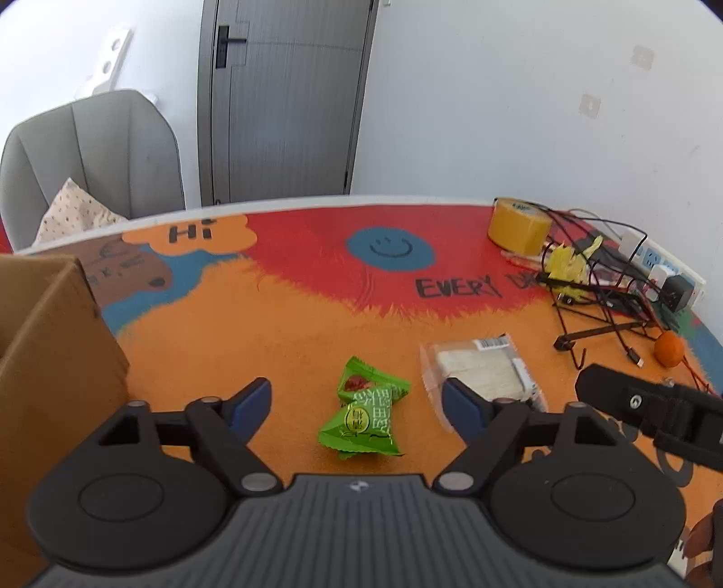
* **farthest of the spot at pixel <232, 207> and the spot at pixel <427, 185>:** the spot at pixel <427, 185>
* **the spot at pixel <608, 339> observed depth:** 281 mm
* **camera range to the spot at pixel <206, 440>:** 72 mm
* **distant one of the spot at pixel <146, 119>, the spot at pixel <319, 158>:** the spot at pixel <319, 158>
* **the spot at pixel <412, 146> distance from viewpoint:** 1268 mm
